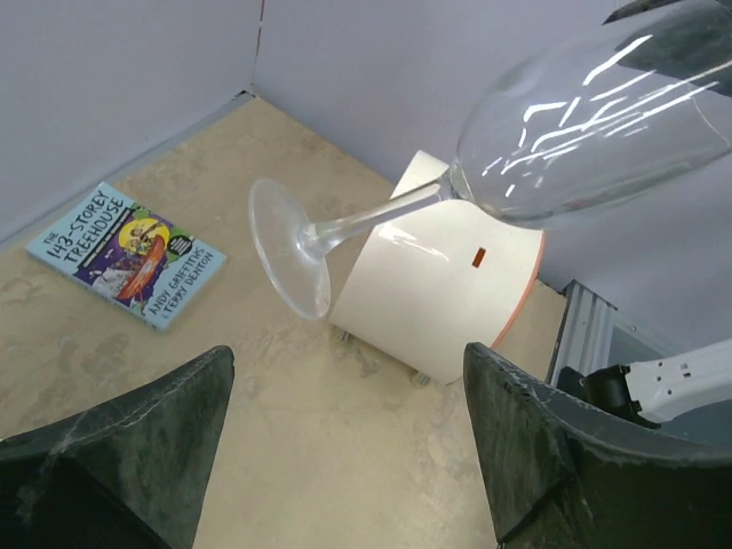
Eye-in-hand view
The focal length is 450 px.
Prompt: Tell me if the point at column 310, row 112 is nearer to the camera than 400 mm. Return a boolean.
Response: false

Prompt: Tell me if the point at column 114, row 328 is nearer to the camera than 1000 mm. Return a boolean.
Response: true

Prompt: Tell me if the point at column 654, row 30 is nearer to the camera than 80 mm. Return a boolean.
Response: false

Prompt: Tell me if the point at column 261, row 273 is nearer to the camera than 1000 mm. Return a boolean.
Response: true

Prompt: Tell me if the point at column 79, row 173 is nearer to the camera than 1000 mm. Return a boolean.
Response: true

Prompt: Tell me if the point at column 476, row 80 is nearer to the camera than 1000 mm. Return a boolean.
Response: true

